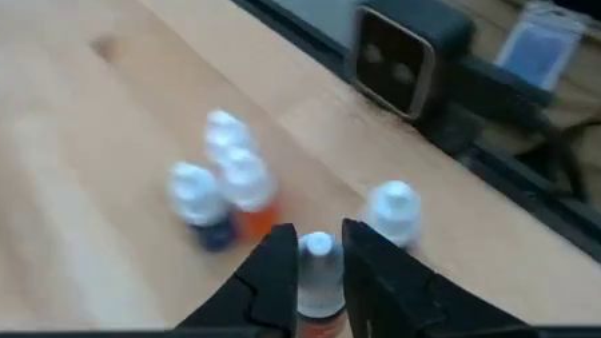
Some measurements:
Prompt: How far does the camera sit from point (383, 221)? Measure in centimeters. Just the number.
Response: 14.4

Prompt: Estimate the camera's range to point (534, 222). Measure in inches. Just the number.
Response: 7.1

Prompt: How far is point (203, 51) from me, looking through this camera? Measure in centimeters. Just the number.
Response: 26.2

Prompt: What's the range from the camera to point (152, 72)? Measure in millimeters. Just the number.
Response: 255

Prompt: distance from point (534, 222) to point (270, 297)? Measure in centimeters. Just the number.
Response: 14.9

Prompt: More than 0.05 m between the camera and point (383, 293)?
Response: Yes

